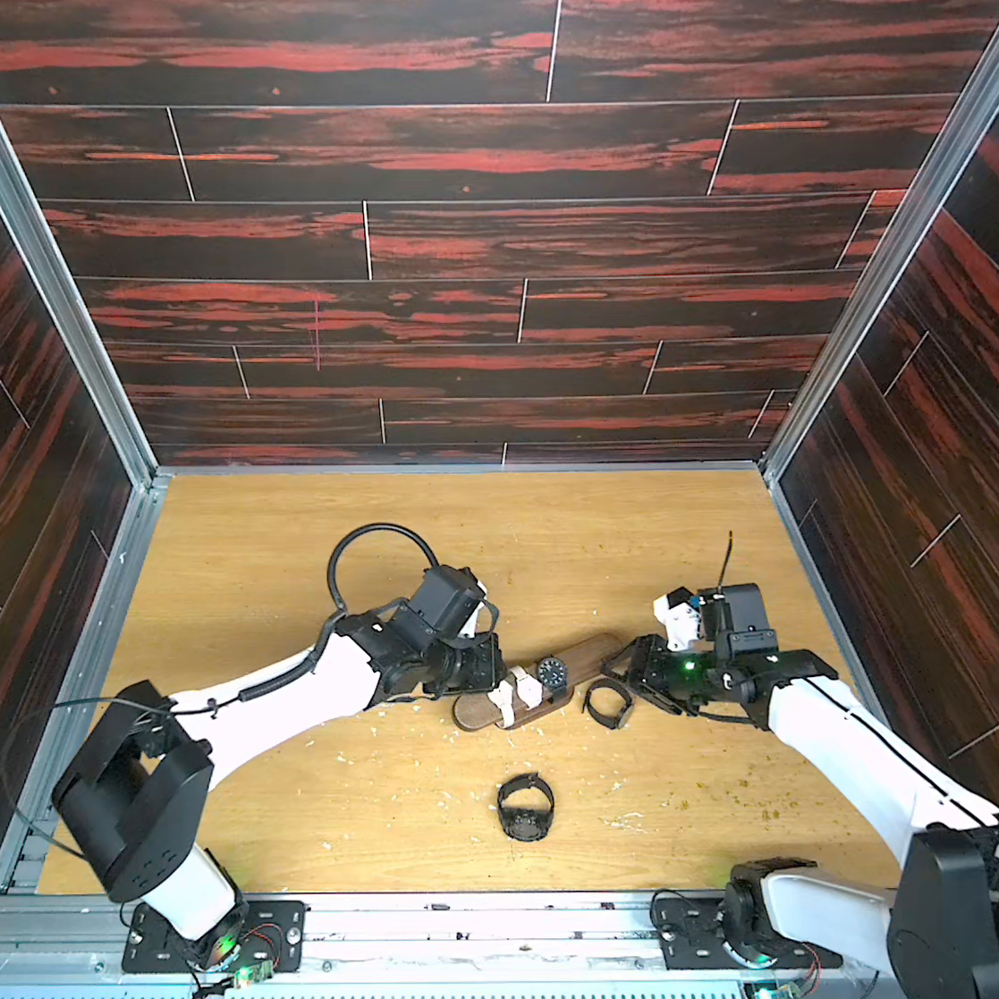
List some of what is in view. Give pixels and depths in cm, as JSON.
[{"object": "black watch by stand", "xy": [588, 705], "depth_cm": 92.4}]
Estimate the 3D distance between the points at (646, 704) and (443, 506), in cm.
47.3
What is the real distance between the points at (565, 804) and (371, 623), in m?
0.412
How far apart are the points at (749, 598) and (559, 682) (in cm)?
27.5
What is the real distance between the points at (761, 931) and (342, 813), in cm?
48.4
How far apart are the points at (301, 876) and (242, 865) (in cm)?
7.6
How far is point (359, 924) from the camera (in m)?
0.778
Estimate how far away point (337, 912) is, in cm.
78.2
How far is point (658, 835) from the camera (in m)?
0.828
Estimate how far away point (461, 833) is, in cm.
83.0
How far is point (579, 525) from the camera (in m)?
1.143
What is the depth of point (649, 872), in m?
0.802
